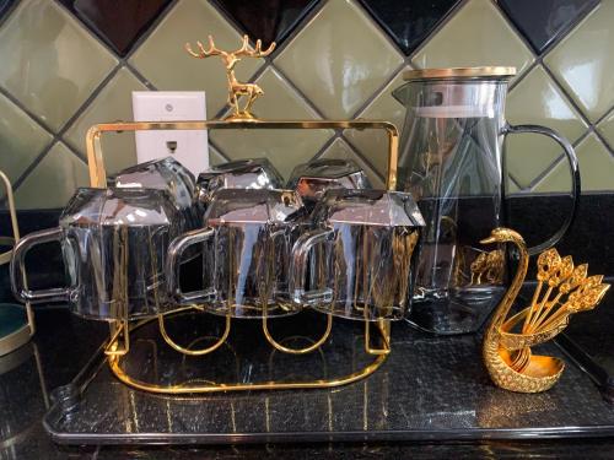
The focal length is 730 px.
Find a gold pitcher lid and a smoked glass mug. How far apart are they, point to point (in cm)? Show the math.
Gold pitcher lid: at (459, 72), depth ≈ 59.0 cm
Smoked glass mug: at (108, 253), depth ≈ 54.1 cm
Difference in the image plane ≈ 30.8 cm
Depth difference = 59.0 − 54.1 = 4.9 cm
Straight-line distance = √(difference in the image plane² + depth difference²) = √(30.8² + 4.9²) = 31.2 cm
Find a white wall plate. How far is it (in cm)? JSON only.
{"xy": [172, 139], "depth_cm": 71.8}
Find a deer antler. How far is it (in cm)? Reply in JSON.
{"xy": [254, 50], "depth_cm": 59.2}
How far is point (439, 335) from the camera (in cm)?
65.2
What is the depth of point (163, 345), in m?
0.64
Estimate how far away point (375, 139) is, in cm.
74.4
